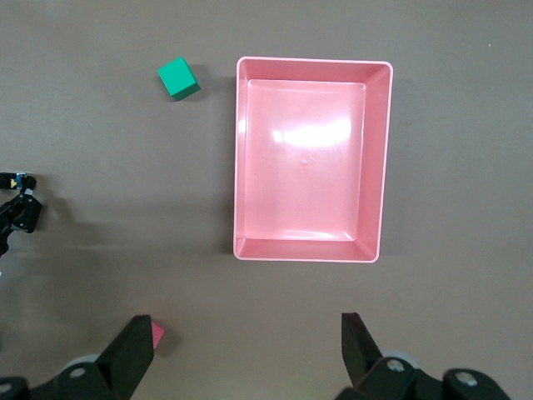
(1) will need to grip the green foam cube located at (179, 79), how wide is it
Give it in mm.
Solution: I'd put it at 53mm.
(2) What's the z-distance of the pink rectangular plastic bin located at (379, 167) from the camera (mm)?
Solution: Depth: 544mm.
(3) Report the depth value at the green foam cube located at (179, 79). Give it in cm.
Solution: Somewhere near 53.7cm.
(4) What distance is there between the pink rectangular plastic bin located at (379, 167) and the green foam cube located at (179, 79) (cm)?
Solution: It's about 36.7cm.
